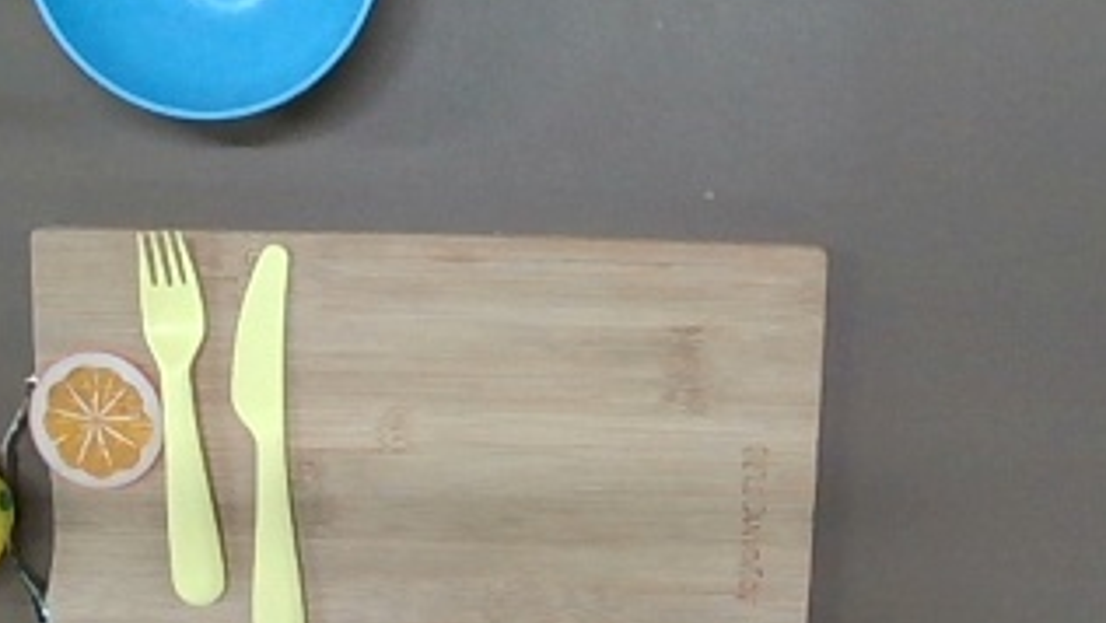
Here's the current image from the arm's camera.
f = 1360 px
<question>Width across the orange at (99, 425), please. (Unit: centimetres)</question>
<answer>5.3 cm</answer>
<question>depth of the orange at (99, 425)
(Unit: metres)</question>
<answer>0.566 m</answer>
